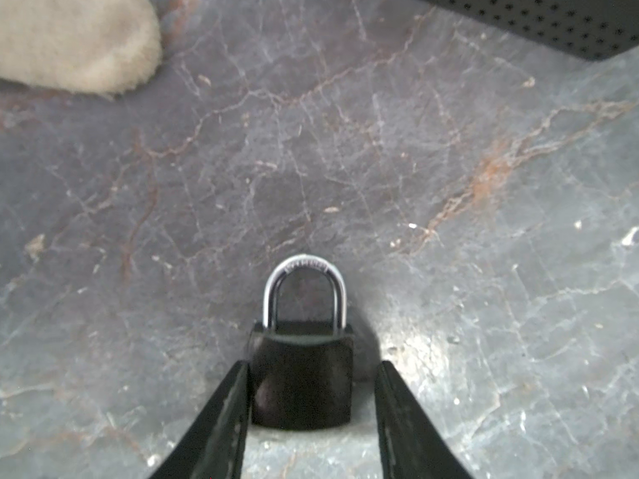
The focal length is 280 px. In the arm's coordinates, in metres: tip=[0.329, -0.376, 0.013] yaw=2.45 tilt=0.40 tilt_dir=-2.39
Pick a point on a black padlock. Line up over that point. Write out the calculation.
Black padlock: at (301, 353)
Going straight down, the gripper lands at: (308, 381)
Gap right in the image ≈ -0.003 m
Gap up in the image ≈ 0.014 m
Image right, in the arm's axes = (cos(yaw), sin(yaw)) = (cos(2.45), sin(2.45)) = (-0.770, 0.638)
Image up, in the arm's axes = (-sin(yaw), cos(yaw)) = (-0.638, -0.770)
Move = gap right × image right + gap up × image up = -0.003 × (-0.770, 0.638) + 0.014 × (-0.638, -0.770) = (-0.007, -0.013) m
Target = tip + move = (0.329, -0.376) + (-0.007, -0.013) = (0.322, -0.389) m
Length of the move = √((-0.007)² + (-0.013)²) = 0.015 m
Lined up to begin with (within 0.02 m)? 0.015 < 0.02, so yes
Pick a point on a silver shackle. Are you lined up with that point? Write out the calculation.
Silver shackle: at (301, 260)
Going straight down, the gripper lands at: (308, 381)
Gap right in the image ≈ -0.003 m
Gap up in the image ≈ 0.038 m
Image right, in the arm's axes = (cos(yaw), sin(yaw)) = (cos(2.45), sin(2.45)) = (-0.770, 0.638)
Image up, in the arm's axes = (-sin(yaw), cos(yaw)) = (-0.638, -0.770)
Move = gap right × image right + gap up × image up = -0.003 × (-0.770, 0.638) + 0.038 × (-0.638, -0.770) = (-0.022, -0.031) m
Target = tip + move = (0.329, -0.376) + (-0.022, -0.031) = (0.307, -0.407) m
Length of the move = √((-0.022)² + (-0.031)²) = 0.038 m
Lined up (within 0.02 m)? 0.038 ≥ 0.02, so no
